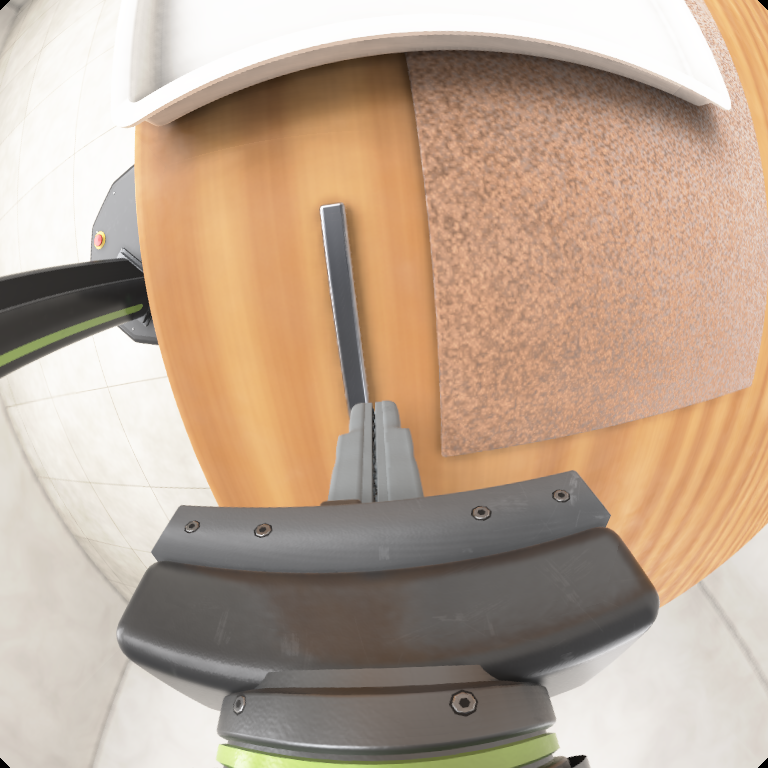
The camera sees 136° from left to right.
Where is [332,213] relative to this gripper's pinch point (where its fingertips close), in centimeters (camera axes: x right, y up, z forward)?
(-2.4, 11.3, -0.2)

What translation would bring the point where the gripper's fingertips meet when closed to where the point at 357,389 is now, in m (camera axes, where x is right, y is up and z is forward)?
(-0.012, 0.014, 0.038)

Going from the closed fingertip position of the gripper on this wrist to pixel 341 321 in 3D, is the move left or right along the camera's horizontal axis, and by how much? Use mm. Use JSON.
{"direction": "left", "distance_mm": 21}

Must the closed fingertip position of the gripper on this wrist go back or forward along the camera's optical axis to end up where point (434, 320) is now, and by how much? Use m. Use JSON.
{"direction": "forward", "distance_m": 0.032}

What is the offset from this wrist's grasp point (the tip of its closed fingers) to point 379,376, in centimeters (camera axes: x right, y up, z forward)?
(0.1, 2.3, 4.4)

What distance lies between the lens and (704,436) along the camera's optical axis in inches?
9.92

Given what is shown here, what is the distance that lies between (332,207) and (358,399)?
117mm

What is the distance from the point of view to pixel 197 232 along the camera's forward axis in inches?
6.50

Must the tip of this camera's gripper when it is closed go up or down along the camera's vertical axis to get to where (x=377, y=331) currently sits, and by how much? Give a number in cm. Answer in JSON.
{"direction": "up", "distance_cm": 5.0}

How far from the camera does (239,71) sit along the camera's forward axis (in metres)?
0.10

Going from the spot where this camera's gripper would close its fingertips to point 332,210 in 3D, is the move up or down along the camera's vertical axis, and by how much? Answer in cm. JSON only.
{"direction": "up", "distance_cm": 11.4}

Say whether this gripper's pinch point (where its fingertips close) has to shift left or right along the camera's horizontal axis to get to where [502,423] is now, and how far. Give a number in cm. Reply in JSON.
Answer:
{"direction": "right", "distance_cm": 8.8}

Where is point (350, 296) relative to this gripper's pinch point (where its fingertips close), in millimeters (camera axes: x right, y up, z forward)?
(-15, 68, 16)

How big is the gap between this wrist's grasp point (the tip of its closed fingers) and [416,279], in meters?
0.09

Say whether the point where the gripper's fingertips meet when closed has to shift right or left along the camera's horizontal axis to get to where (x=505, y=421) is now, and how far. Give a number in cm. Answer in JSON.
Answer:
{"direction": "right", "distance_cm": 9.0}

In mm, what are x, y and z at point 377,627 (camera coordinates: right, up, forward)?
(-1, -40, 43)

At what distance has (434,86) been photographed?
13.3cm

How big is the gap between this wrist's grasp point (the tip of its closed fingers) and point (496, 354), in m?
0.09
